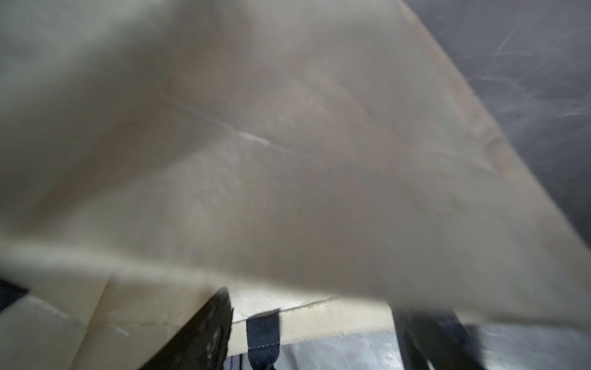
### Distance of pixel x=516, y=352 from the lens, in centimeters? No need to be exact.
12 cm

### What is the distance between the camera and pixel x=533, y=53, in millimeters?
130 mm

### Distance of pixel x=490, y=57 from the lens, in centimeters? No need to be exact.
14 cm

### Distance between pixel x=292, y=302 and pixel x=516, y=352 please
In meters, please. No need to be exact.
0.15 m

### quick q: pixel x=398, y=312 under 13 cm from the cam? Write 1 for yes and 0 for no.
1

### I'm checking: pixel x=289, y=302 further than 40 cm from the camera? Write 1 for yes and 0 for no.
0

